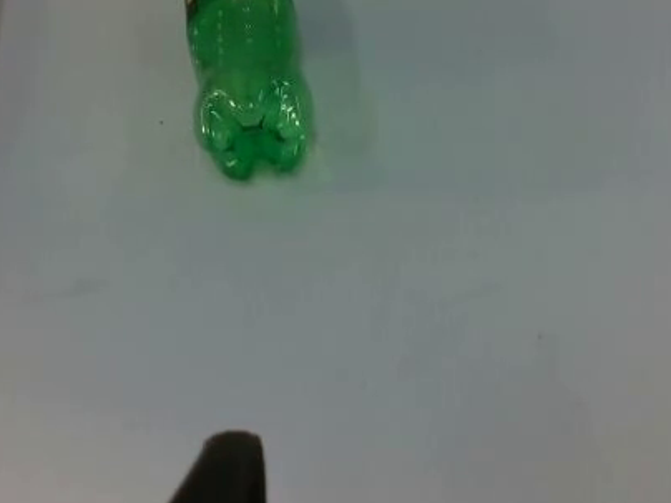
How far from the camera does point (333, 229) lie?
51.0 centimetres

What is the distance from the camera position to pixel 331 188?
528mm

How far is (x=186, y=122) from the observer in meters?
0.568

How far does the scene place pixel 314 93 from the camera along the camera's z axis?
57.6 centimetres

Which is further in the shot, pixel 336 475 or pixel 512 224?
pixel 512 224

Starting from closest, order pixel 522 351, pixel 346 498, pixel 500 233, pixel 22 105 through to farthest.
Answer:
pixel 346 498 < pixel 522 351 < pixel 500 233 < pixel 22 105

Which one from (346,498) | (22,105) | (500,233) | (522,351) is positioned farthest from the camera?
(22,105)

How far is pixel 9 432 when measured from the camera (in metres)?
0.449

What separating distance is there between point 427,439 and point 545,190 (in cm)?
15.5

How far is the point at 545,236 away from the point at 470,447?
0.400ft

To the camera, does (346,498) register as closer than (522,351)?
Yes

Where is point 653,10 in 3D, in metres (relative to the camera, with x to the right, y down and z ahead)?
(0.187, -0.142, 0.601)

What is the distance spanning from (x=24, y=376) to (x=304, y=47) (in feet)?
0.848

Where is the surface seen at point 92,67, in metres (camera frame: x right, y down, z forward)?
(-0.147, -0.111, 0.605)

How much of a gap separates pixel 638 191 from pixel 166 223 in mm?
239

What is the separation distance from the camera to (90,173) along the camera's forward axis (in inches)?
21.57

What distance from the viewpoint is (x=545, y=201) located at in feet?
1.682

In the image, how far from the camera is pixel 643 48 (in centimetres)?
58.1

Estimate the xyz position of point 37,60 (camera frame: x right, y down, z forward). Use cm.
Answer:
(-18.2, -11.7, 61.3)

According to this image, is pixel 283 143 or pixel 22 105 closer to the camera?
pixel 283 143

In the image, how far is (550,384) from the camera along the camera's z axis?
1.463 feet

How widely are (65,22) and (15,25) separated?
0.105 feet

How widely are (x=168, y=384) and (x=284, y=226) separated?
104 millimetres
